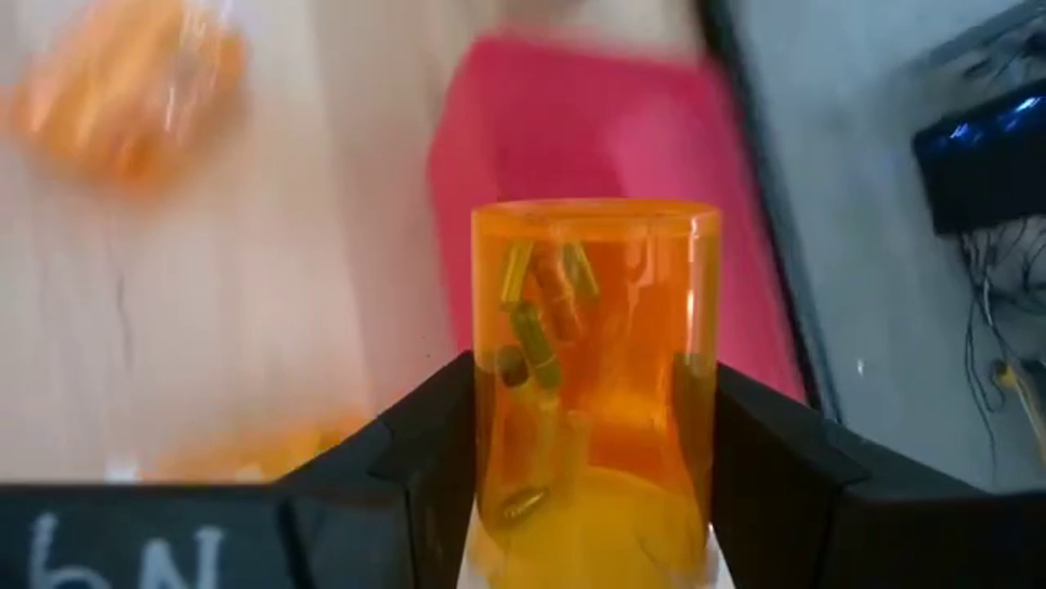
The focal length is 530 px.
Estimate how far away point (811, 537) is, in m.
0.060
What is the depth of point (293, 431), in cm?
19.0
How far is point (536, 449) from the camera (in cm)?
8.9
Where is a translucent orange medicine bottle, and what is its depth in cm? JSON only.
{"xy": [597, 360], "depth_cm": 8.6}
